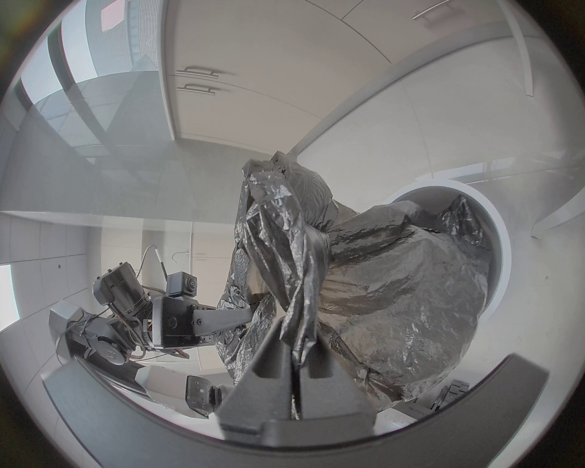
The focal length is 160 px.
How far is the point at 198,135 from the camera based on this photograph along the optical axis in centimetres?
68.5

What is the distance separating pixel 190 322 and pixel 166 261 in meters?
2.758

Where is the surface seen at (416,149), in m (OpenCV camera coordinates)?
(0.385, -0.265, 0.372)

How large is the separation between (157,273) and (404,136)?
3.183 m

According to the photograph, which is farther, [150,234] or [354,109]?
[150,234]

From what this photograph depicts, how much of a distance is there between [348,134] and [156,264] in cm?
297.0

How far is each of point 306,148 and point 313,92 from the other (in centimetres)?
47.3

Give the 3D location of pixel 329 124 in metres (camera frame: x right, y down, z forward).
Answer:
(0.195, -0.576, 0.710)

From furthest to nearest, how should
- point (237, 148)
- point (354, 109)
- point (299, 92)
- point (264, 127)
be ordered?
point (237, 148) > point (264, 127) > point (354, 109) > point (299, 92)

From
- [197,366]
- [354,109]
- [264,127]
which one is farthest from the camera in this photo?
[197,366]

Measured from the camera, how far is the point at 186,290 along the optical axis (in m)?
0.171

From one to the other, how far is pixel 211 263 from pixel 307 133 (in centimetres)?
209.1

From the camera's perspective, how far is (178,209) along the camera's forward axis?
683 mm

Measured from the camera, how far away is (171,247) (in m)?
2.157

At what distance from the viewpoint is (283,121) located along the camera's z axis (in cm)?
64.1

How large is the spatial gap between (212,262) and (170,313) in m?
2.281

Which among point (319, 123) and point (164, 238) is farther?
point (164, 238)

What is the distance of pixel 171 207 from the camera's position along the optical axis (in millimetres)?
666

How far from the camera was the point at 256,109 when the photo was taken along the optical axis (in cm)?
55.6

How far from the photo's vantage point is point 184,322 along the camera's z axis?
0.427ft

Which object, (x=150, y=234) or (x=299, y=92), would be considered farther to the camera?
(x=150, y=234)

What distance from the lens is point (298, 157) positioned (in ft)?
3.360

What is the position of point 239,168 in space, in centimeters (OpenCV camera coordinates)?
(-30.3, -38.4, 84.5)
